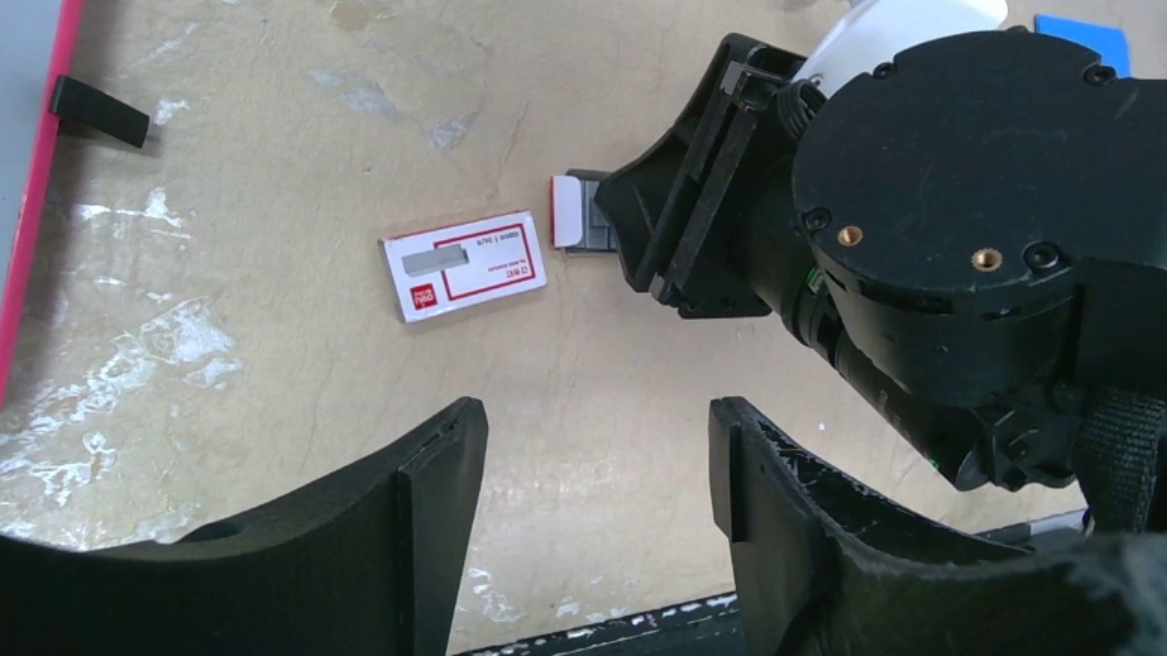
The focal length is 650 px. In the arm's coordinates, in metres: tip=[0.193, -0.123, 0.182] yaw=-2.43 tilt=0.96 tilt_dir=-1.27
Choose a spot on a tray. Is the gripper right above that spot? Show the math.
Tray: at (23, 101)
Going straight down, the gripper lands at: (432, 362)
Error right in the image: about -0.137 m
Error up in the image: about 0.089 m
Image right, in the arm's axes = (cos(yaw), sin(yaw)) = (cos(-2.43), sin(-2.43)) = (-0.757, -0.653)
Image up, in the arm's axes = (-sin(yaw), cos(yaw)) = (0.653, -0.757)
Move = error right * image right + error up * image up = -0.137 * (-0.757, -0.653) + 0.089 * (0.653, -0.757) = (0.162, 0.022) m
Goal = tip + move = (0.193, -0.123) + (0.162, 0.022) = (0.355, -0.101) m
Distance to move = sqrt(0.162^2 + 0.022^2) = 0.163 m
Lined up (within 0.02 m)? 0.163 >= 0.02, so no
